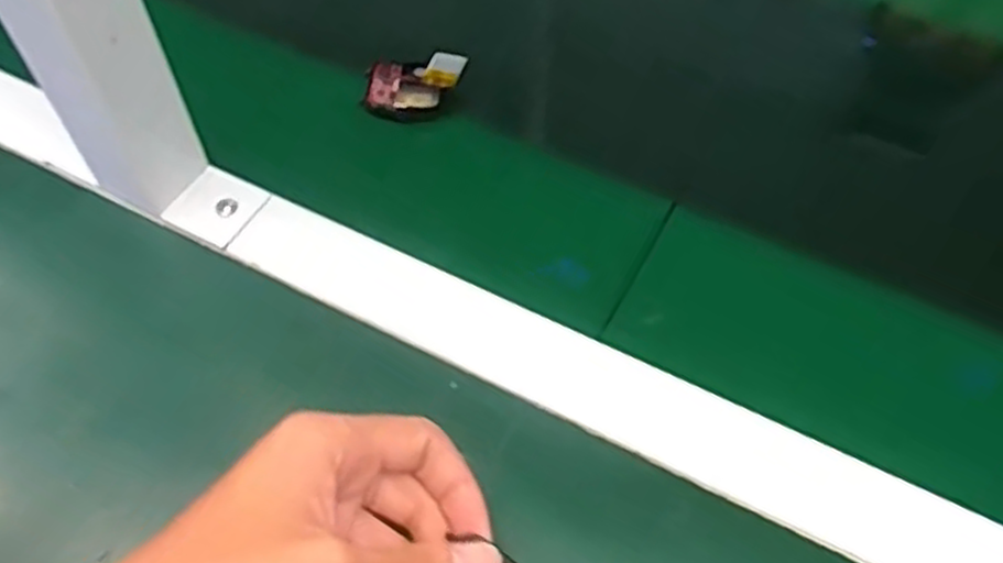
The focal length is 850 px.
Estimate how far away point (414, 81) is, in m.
0.47
